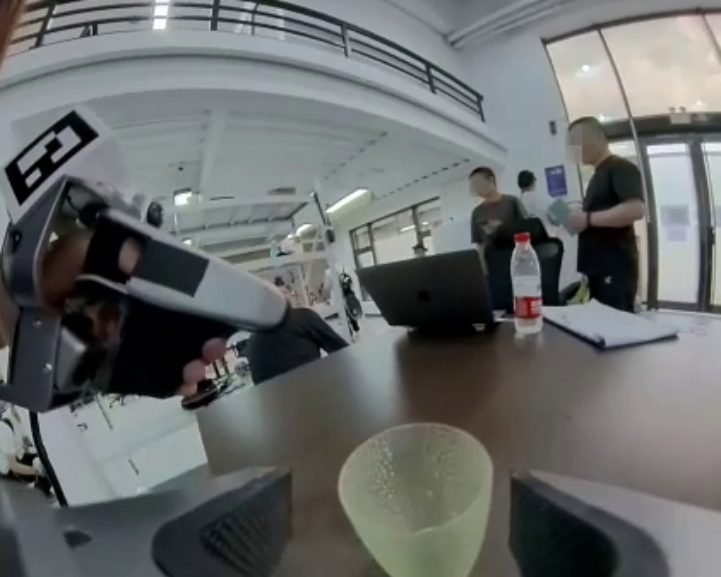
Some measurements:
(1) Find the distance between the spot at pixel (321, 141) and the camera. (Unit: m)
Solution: ~2.838 meters.
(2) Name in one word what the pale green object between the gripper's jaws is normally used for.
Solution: Drinking
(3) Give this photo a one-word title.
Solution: Workspace
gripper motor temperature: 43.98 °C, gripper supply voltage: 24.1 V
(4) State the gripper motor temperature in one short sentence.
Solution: The gripper motor temperature is 43.98 °C.
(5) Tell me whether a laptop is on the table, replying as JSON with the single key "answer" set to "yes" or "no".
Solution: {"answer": "yes"}
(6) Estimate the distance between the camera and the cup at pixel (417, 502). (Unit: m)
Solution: ~0.124 meters.
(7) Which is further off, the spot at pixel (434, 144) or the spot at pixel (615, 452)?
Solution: The spot at pixel (434, 144).
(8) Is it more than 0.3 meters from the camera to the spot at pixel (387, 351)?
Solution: Yep.
